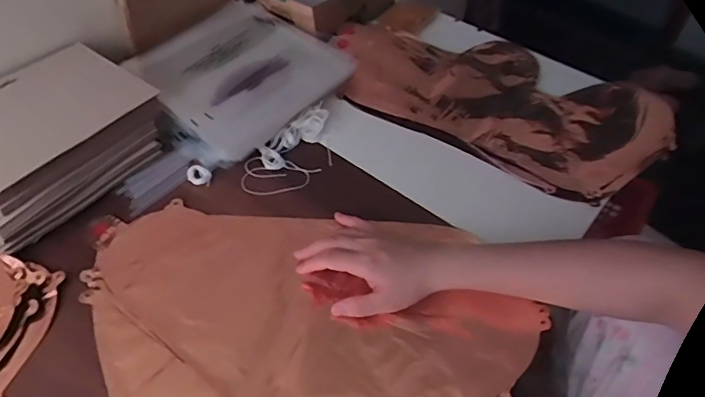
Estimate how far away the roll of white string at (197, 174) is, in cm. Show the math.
Edges: (186, 175), (212, 175)
True span: about 3.0 cm
Span in the image = 212 - 186 = 26 px
Focal length: about 510 px
Depth = focal length * true span / span in the image = 510 * 3.0 / 26 = 58.8 cm
